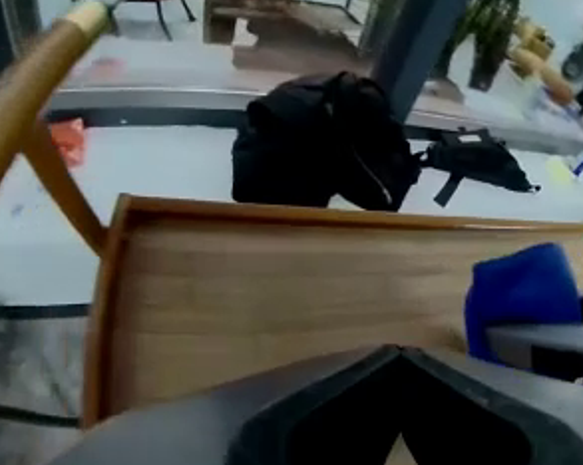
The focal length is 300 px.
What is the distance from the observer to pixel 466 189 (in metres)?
0.73

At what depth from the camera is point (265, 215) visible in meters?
0.25

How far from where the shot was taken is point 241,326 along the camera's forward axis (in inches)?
8.52

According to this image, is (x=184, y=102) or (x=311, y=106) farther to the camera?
(x=184, y=102)

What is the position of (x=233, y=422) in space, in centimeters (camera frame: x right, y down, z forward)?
(-1.6, 4.5, 6.9)

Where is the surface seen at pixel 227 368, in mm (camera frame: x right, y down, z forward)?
(-45, 90, 202)

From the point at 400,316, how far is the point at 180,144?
1.955 ft

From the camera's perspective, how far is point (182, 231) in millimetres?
242

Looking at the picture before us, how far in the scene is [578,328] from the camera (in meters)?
0.12

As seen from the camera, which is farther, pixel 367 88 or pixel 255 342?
pixel 367 88

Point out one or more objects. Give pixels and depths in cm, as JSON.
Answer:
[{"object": "blue cloth", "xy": [530, 291], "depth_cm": 15.4}]

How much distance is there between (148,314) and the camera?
0.692 ft

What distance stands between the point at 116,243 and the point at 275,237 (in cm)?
11.8

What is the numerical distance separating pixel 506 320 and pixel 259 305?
6.87 inches

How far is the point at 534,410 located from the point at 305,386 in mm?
60

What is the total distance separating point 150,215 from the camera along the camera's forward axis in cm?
23.9

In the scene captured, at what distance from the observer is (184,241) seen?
23.9 centimetres
